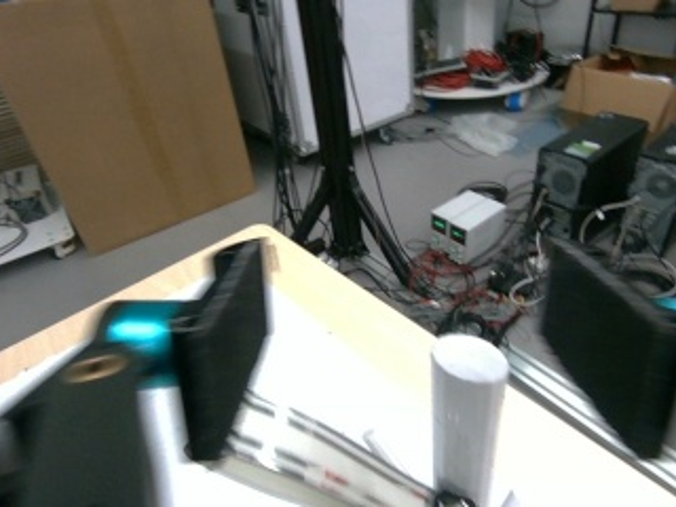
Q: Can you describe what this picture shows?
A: A robot gripper's black fingers hover over a light wood-edged table with a white cylinder standing on it, in a cluttered lab with cables, computer towers and cardboard on the floor.
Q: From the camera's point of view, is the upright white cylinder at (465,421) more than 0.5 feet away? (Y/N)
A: N
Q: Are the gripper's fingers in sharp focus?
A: No, they are blurry
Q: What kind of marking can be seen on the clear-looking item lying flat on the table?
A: Dark stripes and some red print
